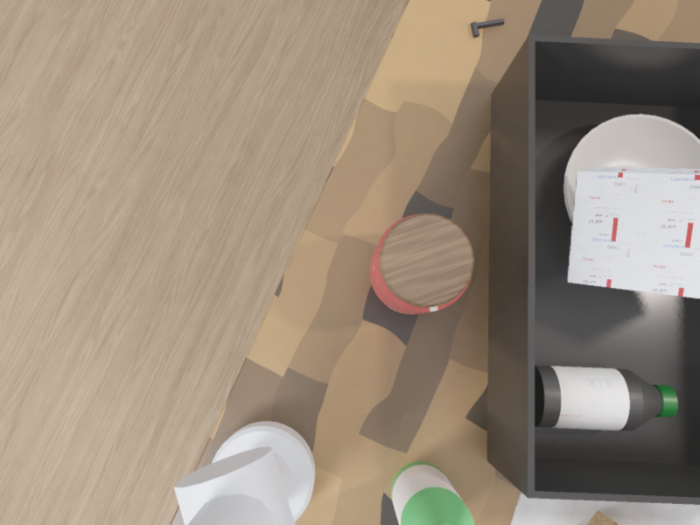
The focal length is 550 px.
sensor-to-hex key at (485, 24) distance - 593 mm.
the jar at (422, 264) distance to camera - 459 mm.
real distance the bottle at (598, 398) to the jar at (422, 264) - 205 mm.
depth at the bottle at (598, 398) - 491 mm.
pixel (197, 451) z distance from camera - 1120 mm.
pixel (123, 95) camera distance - 1209 mm.
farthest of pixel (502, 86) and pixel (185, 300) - Pixel (185, 300).
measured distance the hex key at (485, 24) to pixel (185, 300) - 823 mm.
